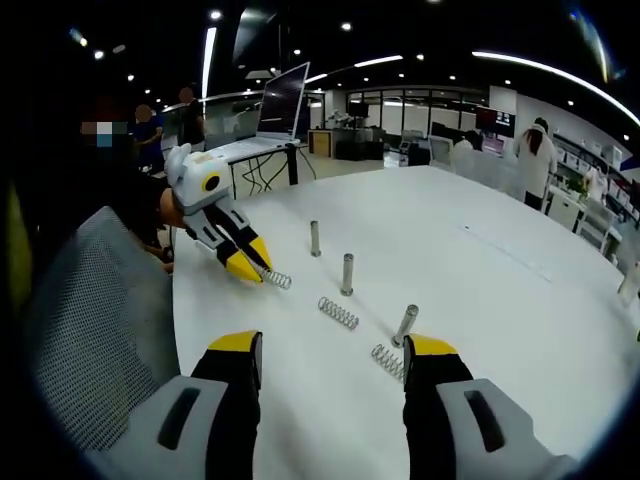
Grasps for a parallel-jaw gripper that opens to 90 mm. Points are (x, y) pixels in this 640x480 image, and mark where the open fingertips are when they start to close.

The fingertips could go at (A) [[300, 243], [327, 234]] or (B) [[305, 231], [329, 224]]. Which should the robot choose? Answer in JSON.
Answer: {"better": "A", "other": "misses"}

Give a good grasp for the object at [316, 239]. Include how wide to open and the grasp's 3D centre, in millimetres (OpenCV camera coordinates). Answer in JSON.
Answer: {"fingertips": [[305, 247], [324, 232]], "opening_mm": 52, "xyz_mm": [-20, -7, 332]}

